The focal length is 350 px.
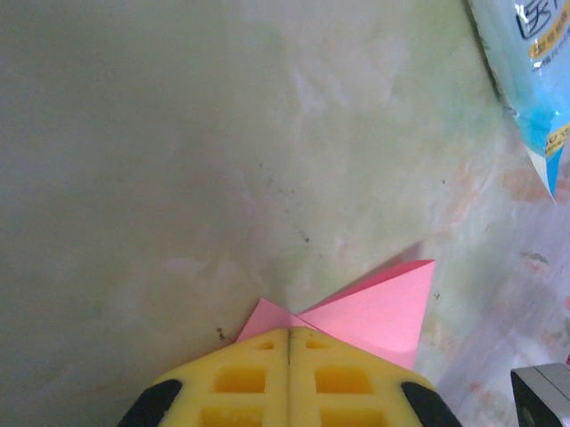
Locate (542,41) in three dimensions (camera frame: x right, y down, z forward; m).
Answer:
(0.075, -0.050, 0.101)

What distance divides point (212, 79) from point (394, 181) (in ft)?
0.215

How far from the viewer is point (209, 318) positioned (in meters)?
0.077

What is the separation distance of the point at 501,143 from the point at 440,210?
0.050 meters

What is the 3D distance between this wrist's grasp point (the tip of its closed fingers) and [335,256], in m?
0.022

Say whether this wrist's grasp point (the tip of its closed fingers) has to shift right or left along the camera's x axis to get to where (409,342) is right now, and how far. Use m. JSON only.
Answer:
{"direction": "right", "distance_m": 0.050}

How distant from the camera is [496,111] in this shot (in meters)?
0.137

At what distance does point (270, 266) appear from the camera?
0.275 ft

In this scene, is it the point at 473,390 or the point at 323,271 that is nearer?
the point at 323,271

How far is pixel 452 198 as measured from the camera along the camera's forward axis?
134 mm

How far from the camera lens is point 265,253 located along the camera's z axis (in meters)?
0.082

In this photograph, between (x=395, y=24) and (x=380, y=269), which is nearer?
(x=395, y=24)

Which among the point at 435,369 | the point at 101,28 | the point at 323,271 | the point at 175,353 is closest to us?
the point at 101,28

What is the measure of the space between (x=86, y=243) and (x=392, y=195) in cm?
8.4

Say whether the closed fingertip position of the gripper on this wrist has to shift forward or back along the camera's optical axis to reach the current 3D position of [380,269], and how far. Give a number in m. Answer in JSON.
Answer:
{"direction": "forward", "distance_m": 0.020}

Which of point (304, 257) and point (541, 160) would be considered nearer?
point (304, 257)

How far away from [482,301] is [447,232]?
79 millimetres

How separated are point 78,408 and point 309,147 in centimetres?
6.9

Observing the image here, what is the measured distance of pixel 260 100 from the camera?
0.070 meters

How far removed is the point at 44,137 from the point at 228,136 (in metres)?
0.030

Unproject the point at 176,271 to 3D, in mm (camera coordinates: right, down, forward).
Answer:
(-21, 11, 68)

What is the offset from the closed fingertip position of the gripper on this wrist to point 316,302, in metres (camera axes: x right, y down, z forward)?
(0.008, -0.004, 0.004)

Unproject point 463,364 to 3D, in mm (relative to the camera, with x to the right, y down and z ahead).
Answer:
(104, 88, 202)

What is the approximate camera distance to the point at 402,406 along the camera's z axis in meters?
0.056

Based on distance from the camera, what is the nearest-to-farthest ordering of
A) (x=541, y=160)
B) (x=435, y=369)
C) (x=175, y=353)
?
(x=175, y=353)
(x=541, y=160)
(x=435, y=369)

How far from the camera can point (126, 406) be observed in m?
0.070

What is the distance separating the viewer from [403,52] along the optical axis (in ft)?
0.303
